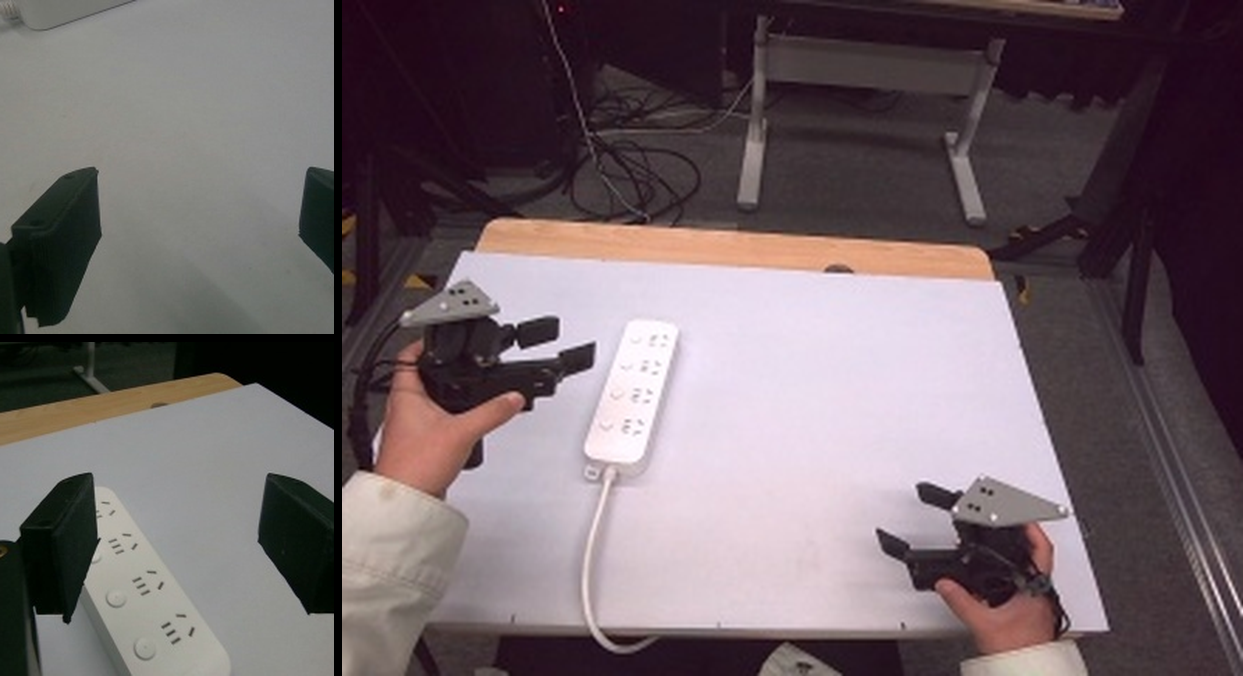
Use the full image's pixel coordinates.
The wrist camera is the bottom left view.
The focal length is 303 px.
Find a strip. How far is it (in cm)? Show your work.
Position in the image: (142, 598)
Opposite edges: (96, 627), (171, 575)
Size in the image = sqrt((171 - 96)**2 + (627 - 575)**2) = 91 px
Real size ~ 7.0 cm
Depth = focal length * real size / size in the image = 303 * 7.0 / 91 = 23.3 cm
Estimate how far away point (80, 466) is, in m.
0.36
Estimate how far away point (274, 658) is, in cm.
25.2
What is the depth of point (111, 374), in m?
2.05
